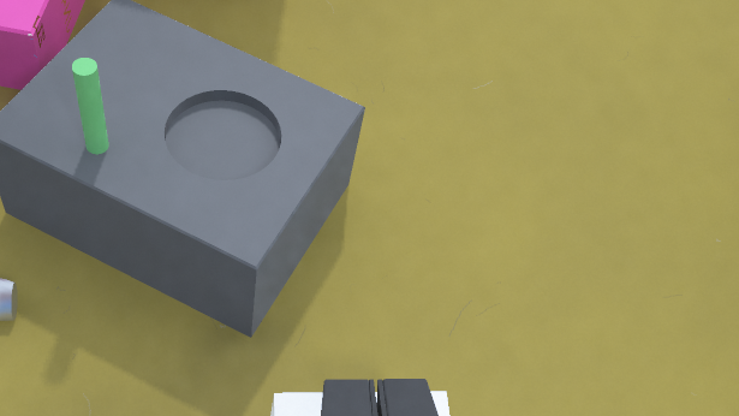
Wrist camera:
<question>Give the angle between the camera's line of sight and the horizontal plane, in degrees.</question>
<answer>53</answer>
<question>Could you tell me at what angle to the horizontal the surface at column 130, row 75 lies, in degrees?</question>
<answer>0</answer>
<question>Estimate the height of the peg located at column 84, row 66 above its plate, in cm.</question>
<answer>3</answer>
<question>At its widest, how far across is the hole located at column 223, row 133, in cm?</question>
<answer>3</answer>
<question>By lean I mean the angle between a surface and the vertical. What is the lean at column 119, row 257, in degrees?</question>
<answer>0</answer>
